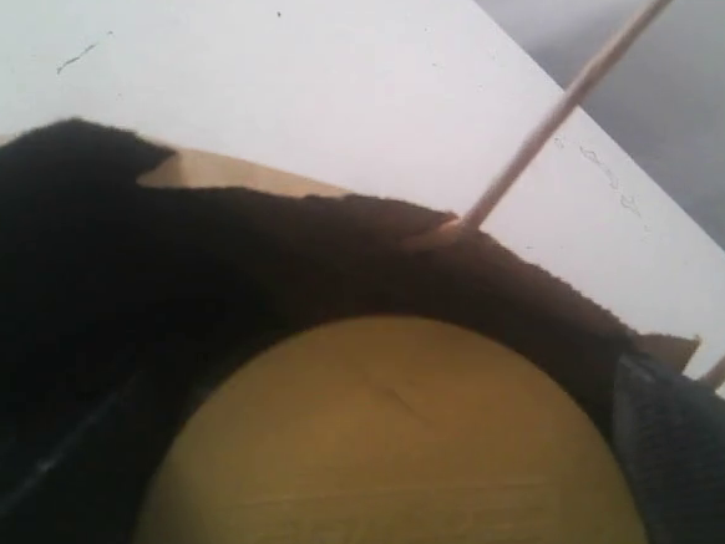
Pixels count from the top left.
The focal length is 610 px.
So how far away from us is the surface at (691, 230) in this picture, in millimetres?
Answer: approximately 492 mm
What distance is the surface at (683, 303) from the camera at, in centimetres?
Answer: approximately 47.2 cm
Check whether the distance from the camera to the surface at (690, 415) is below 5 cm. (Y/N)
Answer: N
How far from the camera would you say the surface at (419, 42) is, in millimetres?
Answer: approximately 455 mm
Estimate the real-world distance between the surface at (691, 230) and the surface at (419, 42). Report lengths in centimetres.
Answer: approximately 26.5 cm
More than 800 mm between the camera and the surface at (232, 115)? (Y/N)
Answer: N
